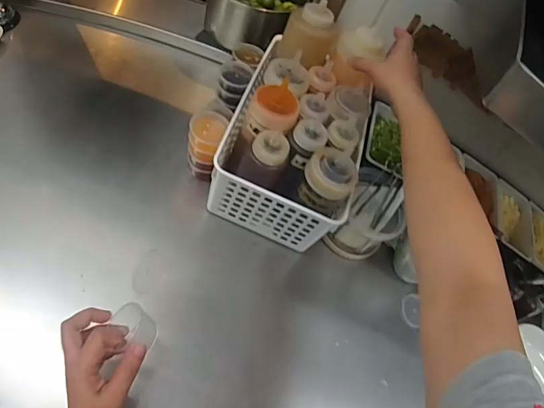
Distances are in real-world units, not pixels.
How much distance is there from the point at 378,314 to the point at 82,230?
431mm

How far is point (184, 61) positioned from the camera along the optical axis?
28.79 inches

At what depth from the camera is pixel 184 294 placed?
489 millimetres

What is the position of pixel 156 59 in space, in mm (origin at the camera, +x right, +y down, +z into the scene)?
(-195, -264, 692)

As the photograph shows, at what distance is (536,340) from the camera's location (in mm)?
582

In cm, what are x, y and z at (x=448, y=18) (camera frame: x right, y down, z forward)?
(25.6, -26.4, 50.7)

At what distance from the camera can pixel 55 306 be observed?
422 mm

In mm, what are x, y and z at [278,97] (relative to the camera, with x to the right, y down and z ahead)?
(10, -125, 479)

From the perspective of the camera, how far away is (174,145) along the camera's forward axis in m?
0.60

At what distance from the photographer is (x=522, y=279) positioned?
2.056ft

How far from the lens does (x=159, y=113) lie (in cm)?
62.7

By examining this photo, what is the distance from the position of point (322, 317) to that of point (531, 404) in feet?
1.23

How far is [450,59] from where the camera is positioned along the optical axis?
55.2 cm

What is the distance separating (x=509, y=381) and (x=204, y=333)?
36.1 centimetres

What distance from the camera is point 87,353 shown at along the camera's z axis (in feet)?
1.04
